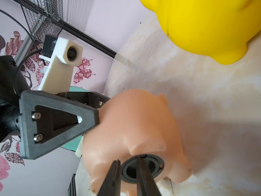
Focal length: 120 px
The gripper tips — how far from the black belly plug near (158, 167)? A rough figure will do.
0.03 m.

